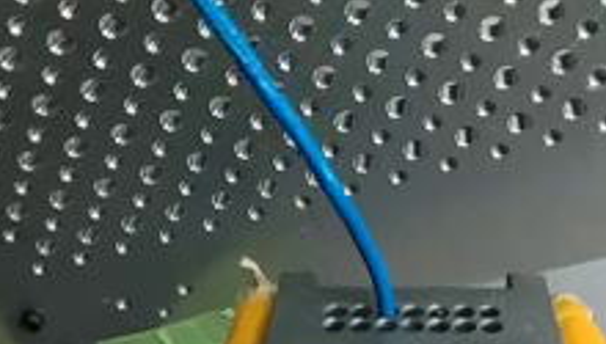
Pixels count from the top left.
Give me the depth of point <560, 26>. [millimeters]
It's 268 millimeters away.
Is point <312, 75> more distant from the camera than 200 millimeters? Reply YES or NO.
YES
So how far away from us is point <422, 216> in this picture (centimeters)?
About 32.4 centimeters.
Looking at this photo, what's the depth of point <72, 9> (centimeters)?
28.8 centimeters, roughly.
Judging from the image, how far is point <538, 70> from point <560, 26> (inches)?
Somewhere around 0.7 inches.
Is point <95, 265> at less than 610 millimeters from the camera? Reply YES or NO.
YES
